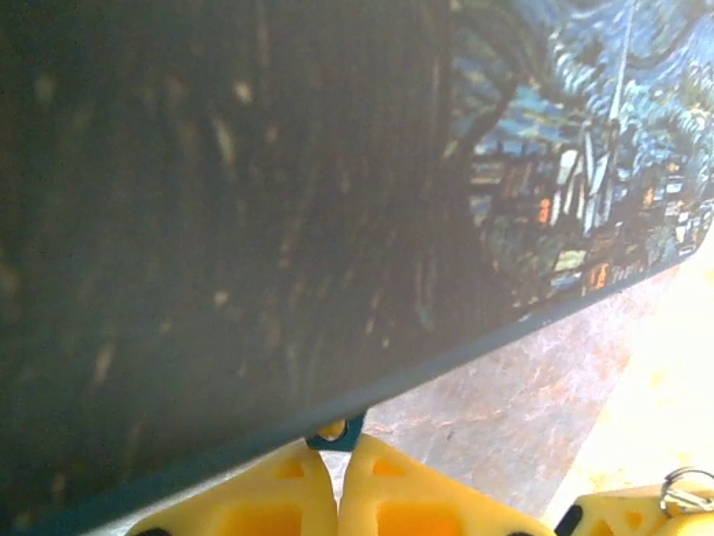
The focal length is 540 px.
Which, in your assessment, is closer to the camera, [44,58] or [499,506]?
[44,58]

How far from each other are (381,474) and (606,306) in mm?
417

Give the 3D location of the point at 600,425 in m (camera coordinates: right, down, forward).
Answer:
(0.297, 0.192, 0.666)

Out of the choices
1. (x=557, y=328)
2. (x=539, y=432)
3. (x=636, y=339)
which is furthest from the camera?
(x=636, y=339)

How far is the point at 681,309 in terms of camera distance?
671 mm

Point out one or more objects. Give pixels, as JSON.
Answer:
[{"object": "padlock", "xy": [337, 431]}]

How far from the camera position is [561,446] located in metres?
0.516

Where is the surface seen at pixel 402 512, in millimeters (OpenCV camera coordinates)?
(6, 32, 71)

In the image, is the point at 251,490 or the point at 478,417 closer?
the point at 251,490

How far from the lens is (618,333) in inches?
20.09

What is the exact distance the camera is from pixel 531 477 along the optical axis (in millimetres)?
479

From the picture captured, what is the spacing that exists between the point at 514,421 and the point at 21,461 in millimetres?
390

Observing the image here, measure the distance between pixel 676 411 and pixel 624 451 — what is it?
0.244 feet

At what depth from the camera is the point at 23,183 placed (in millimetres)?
29

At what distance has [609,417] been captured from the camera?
0.665 m

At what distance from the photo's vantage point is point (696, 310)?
664mm

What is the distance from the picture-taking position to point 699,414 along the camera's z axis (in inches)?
24.53

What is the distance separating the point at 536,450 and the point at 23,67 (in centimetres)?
49.2
